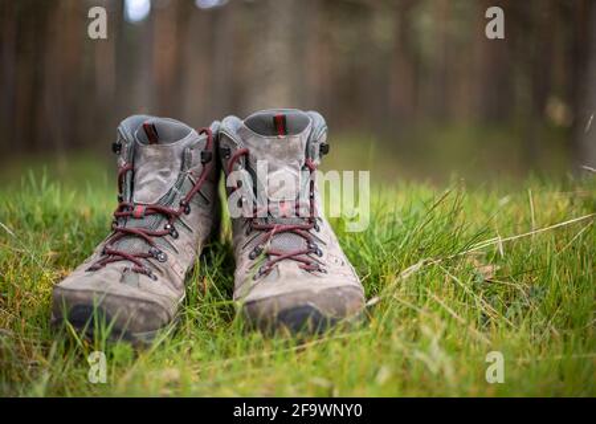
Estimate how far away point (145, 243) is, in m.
0.645
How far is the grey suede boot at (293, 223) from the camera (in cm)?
64.9
